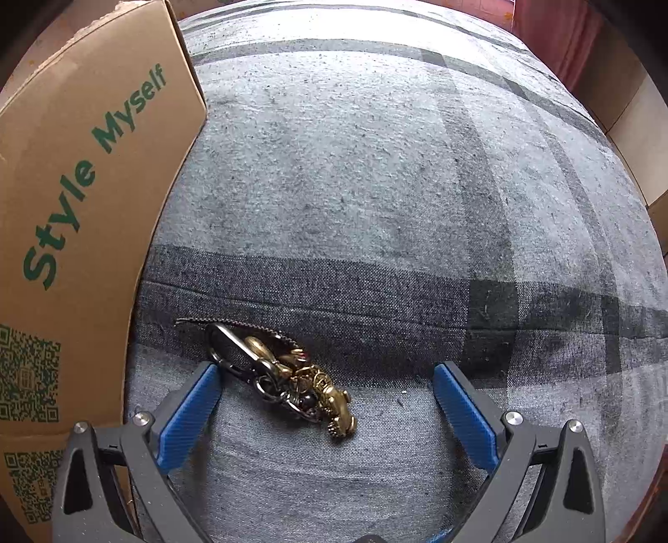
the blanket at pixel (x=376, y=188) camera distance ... 12 cm.
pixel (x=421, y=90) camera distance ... 16 cm.
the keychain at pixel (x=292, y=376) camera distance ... 9 cm.
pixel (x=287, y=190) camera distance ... 12 cm.
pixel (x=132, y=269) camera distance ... 10 cm.
